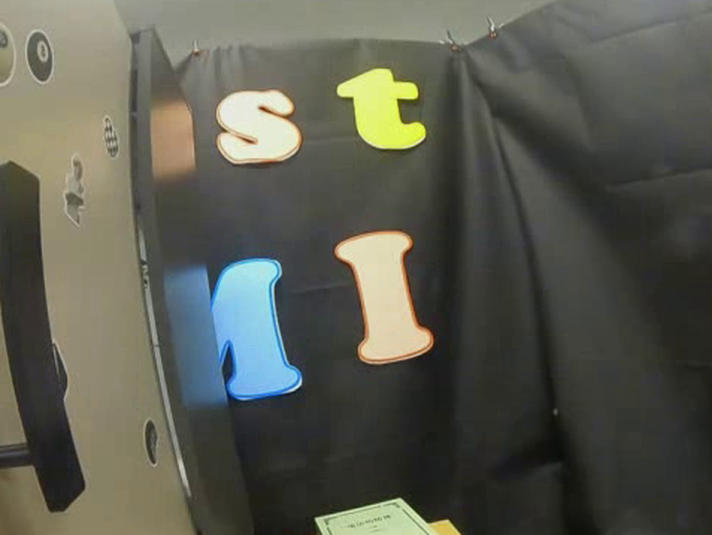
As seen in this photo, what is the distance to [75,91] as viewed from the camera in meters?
0.288

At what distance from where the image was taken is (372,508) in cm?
73.0

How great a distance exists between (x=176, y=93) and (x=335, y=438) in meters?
0.763

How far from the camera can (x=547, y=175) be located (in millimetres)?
936

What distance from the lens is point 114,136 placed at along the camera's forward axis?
38.7cm

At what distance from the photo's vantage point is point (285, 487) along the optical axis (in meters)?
0.842

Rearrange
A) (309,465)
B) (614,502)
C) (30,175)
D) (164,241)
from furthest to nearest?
(309,465)
(614,502)
(164,241)
(30,175)

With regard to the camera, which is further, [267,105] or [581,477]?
[267,105]

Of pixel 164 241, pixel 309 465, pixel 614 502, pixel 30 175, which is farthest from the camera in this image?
pixel 309 465

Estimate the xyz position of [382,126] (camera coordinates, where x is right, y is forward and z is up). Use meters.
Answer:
(0.065, 1.089, 0.383)

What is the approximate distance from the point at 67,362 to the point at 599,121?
951 millimetres

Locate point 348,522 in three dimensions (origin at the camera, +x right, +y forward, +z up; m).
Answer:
(-0.009, 0.691, -0.476)

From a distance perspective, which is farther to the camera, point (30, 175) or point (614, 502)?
point (614, 502)

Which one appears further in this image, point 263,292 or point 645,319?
point 263,292

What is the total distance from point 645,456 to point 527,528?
0.357 meters

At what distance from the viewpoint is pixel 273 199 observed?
3.209 feet

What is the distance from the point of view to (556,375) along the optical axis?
87.0cm

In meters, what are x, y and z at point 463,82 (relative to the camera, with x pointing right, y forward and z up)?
(0.276, 1.150, 0.563)

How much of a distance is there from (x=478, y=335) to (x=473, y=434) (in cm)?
23.8

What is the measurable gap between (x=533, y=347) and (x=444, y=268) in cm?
26.8

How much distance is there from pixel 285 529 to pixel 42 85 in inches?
37.25

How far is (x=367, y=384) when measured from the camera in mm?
926

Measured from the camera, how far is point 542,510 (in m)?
0.842
